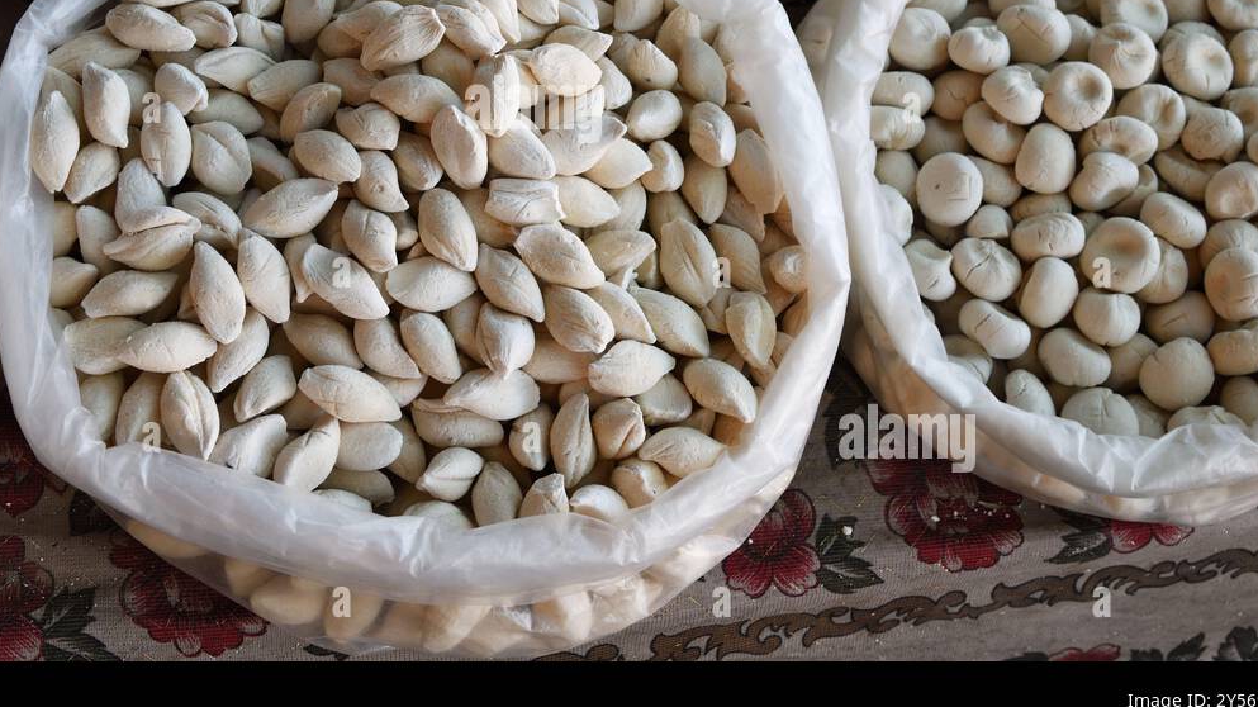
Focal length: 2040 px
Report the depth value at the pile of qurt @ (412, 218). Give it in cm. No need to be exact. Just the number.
90
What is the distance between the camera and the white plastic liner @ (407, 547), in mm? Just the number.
833
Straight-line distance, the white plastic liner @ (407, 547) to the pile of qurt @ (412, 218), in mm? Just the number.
148
